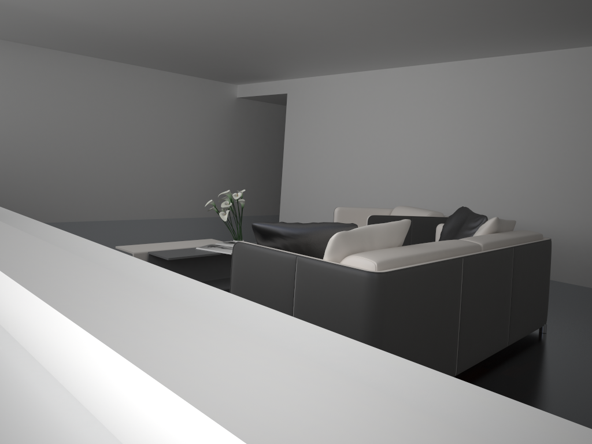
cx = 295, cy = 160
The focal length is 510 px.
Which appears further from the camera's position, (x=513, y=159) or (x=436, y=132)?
(x=436, y=132)

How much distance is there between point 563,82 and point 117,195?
6.44 meters

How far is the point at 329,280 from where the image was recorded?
7.23ft

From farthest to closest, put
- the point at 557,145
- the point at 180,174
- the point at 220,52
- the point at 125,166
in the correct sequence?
the point at 180,174 > the point at 125,166 > the point at 220,52 > the point at 557,145

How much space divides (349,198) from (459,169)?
1805 millimetres

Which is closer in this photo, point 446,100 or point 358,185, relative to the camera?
point 446,100

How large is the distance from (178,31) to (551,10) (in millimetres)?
3812

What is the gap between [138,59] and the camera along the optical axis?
7.66 m

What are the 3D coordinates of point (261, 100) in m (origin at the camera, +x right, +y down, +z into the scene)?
(-0.67, -1.17, 9.85)

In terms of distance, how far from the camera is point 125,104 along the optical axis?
8.13 metres

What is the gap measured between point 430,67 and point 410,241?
2.86m

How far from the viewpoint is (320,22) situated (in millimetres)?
5084

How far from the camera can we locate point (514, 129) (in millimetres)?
5855

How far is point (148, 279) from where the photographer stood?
0.85 meters

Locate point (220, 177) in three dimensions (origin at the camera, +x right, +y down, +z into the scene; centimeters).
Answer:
(-140, 30, 947)

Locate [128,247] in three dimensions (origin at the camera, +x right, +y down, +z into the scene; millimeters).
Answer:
(-1365, 703, 4151)

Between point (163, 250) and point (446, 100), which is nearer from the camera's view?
point (163, 250)

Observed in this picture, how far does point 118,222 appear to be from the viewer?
7836mm

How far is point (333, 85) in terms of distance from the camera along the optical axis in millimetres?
7909

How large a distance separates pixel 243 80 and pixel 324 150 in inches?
84.4

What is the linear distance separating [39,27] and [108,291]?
6.42 meters

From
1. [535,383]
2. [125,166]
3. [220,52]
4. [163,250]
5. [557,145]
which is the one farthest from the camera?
[125,166]

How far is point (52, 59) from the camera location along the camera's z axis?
24.1 ft
